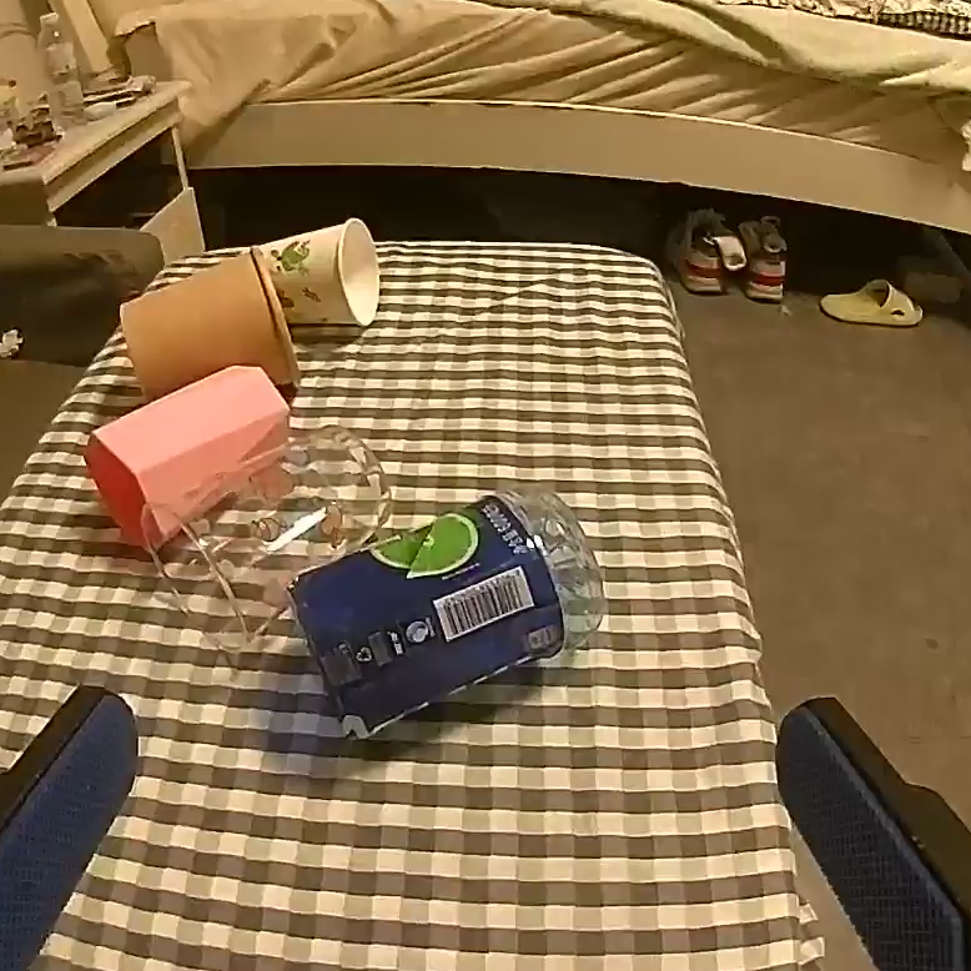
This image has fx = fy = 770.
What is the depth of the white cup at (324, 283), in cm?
50.3
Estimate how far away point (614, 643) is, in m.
0.324
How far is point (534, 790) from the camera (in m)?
0.275
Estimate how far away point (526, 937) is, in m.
0.232
